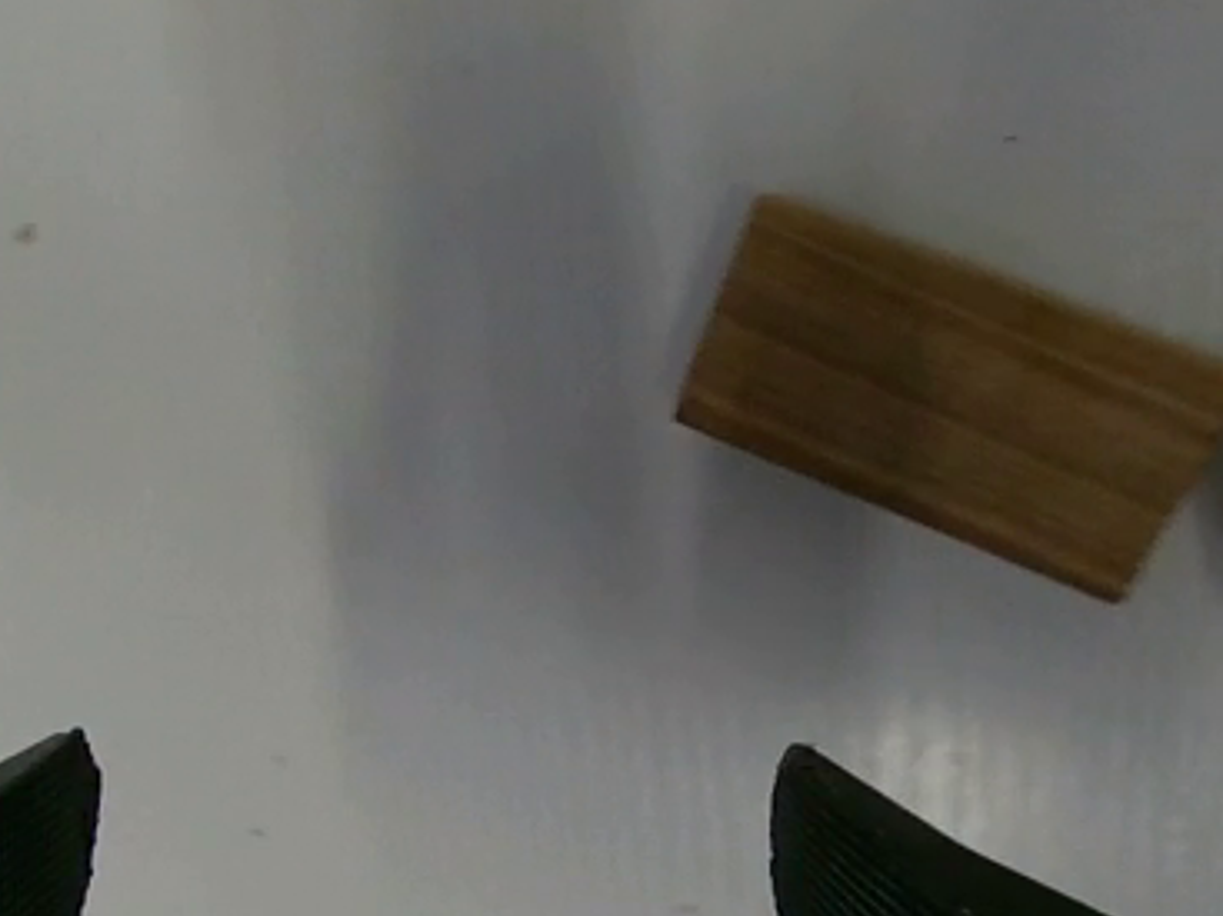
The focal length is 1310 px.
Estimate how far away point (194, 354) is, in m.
0.204
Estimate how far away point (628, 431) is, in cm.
18.4
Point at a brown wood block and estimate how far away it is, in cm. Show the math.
Location: (968, 401)
Endpoints: (720, 298), (1188, 491)
Apparent size = sqrt((1188 - 720)^2 + (491 - 298)^2) = 506 px
Physical size ≈ 5.9 cm
Distance = focal length * physical size / apparent size = 1310 * 5.9 / 506 = 15.3 cm
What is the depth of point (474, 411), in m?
0.191
